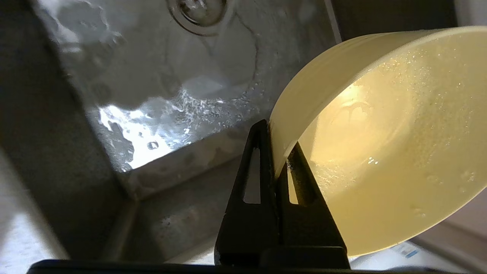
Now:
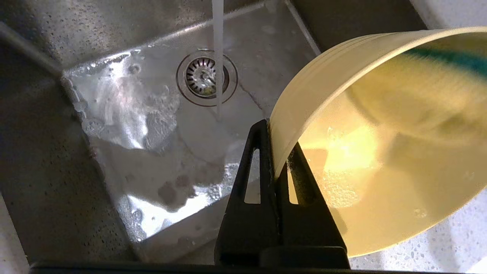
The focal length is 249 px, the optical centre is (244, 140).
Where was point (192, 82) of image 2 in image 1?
[183, 2]
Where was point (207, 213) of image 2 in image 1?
[196, 148]
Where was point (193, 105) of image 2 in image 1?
[183, 30]
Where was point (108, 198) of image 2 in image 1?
[89, 129]
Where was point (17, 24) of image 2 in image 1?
out of view
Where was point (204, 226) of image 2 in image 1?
[191, 161]
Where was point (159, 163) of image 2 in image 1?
[144, 93]
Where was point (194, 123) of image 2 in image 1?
[184, 52]
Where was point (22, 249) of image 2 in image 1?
[27, 183]
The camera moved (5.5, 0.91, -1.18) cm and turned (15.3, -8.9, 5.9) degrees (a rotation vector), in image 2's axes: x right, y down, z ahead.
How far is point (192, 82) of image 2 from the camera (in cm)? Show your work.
Match in image 1: (183, 2)
Lens distortion: small
Without the rotation = (183, 2) rotated by (-15.3, 8.9, -5.9) degrees = (218, 86)
Shift in x = 218 - 192 = 26 px
Pixels from centre = 218 - 244 = -26 px
Depth = (focal length × move right - pixels from centre × move ahead) / shift = (249 × 5.5 - (-26) × (-1.18)) / 26 = (1369.5 - 30.68) / 26 = 1338.82 / 26 = 51.5 cm
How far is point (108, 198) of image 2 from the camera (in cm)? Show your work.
Match in image 1: (89, 129)
Lens distortion: small
Without the rotation = (89, 129) rotated by (-15.3, 8.9, -5.9) degrees = (138, 208)
Shift in x = 138 - 108 = 30 px
Pixels from centre = 138 - 244 = -106 px
Depth = (focal length × move right - pixels from centre × move ahead) / shift = (249 × 5.5 - (-106) × (-1.18)) / 30 = (1369.5 - 125.08) / 30 = 1244.42 / 30 = 41.5 cm
